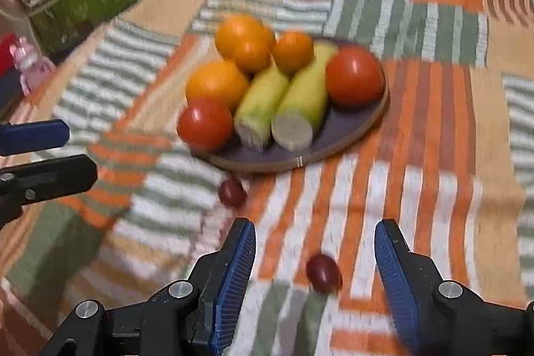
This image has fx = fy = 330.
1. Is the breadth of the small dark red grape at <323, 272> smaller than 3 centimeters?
Yes
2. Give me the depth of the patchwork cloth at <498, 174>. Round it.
8 inches
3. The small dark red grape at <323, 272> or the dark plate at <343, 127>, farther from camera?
The dark plate
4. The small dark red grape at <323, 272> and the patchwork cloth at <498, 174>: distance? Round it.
6 inches
